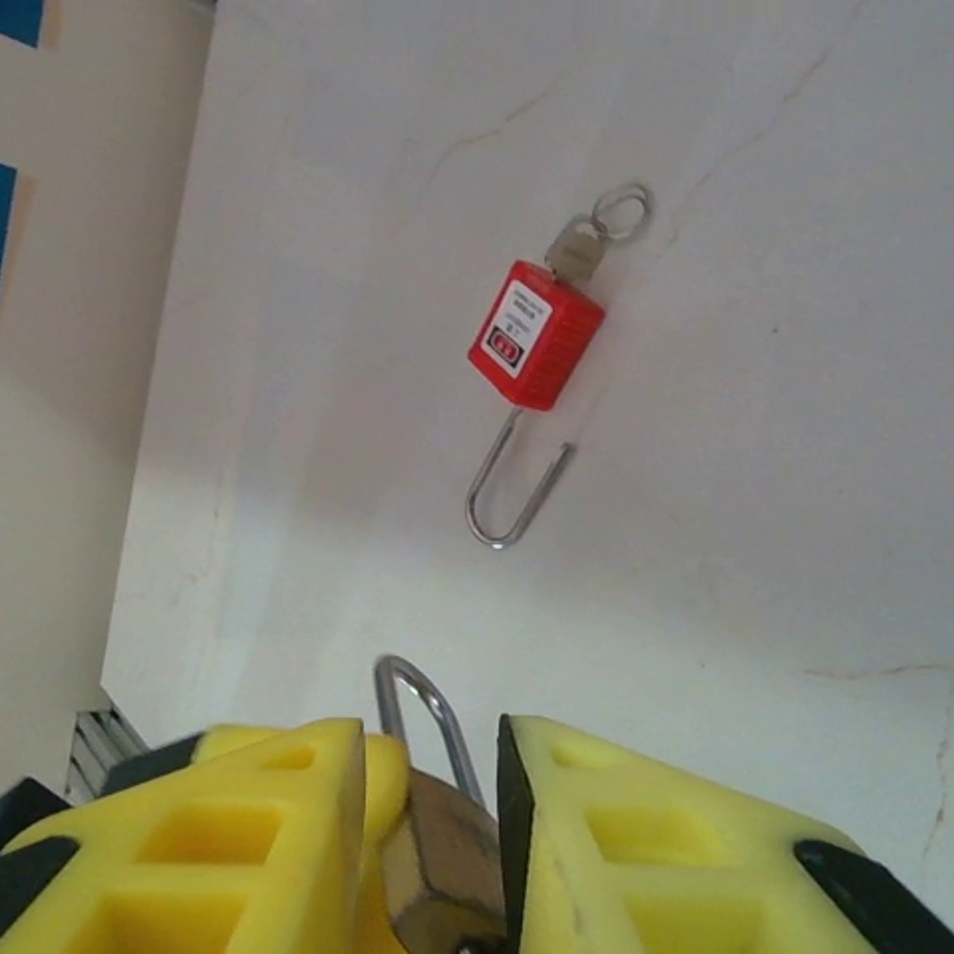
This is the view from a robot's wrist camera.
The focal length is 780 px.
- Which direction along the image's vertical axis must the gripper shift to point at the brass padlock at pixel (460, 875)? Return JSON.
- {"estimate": "down"}
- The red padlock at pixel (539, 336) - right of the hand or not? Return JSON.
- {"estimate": true}
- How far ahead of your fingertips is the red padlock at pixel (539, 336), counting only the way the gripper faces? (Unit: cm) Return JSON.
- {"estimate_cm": 21.2}
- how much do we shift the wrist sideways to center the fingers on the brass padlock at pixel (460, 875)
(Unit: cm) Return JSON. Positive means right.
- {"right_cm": 0.4}
